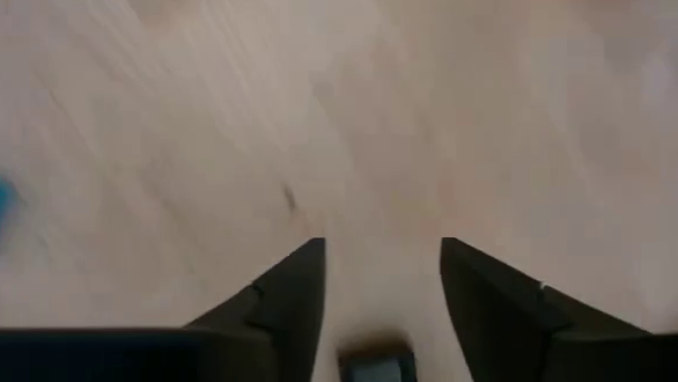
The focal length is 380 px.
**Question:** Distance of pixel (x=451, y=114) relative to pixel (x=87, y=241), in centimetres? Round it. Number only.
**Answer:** 17

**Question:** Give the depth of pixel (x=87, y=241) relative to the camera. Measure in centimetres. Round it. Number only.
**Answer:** 16

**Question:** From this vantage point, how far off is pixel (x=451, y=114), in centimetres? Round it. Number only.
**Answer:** 18

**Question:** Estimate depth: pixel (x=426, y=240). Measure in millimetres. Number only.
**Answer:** 181

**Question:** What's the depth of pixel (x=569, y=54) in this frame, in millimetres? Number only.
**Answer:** 186

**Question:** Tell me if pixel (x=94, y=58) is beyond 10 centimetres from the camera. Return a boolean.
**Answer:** True

